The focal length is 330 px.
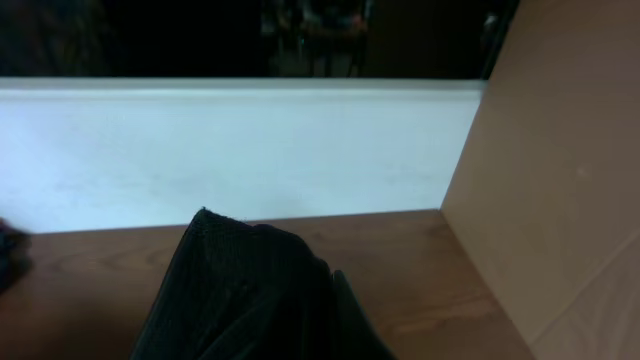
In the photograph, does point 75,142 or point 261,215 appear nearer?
point 75,142

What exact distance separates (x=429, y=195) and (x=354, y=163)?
10.53 inches

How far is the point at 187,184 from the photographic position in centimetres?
77.1

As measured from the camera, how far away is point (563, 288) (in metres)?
0.57

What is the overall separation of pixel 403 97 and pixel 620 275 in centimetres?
47.5

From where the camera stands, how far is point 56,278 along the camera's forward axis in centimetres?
70.7

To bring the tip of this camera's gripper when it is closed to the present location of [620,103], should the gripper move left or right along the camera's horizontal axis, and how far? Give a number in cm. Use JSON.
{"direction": "right", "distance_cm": 43.2}

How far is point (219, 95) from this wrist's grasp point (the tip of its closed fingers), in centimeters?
61.9

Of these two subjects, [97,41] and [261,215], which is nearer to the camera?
[97,41]

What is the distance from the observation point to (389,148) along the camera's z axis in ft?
2.61

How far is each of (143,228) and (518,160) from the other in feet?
2.92

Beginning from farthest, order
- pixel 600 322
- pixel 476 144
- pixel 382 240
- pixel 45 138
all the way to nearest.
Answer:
pixel 382 240
pixel 476 144
pixel 45 138
pixel 600 322

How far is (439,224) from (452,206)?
6.5 centimetres

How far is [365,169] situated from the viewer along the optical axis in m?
0.83

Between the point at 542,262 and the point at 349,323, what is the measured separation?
69.4cm

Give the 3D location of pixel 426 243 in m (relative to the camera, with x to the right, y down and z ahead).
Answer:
(0.290, 0.173, 0.858)

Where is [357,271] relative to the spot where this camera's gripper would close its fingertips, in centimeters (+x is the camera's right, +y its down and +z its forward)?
(9.7, 18.8, 68.0)

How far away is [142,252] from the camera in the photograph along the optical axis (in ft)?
2.55

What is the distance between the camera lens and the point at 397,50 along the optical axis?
2.607 ft

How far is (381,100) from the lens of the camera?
71.1 cm

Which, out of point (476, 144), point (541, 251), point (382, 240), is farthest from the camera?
point (382, 240)

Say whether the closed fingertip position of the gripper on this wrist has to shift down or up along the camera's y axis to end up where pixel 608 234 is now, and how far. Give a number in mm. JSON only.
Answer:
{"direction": "down", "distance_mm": 50}

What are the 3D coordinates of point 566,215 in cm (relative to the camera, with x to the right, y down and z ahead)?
(42.7, 6.4, 55.0)

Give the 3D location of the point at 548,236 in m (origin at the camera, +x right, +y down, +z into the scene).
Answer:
(0.424, 0.107, 0.589)

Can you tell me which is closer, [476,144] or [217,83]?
[217,83]

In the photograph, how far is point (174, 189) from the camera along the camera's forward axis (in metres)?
0.77

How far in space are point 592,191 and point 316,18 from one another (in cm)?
61.9
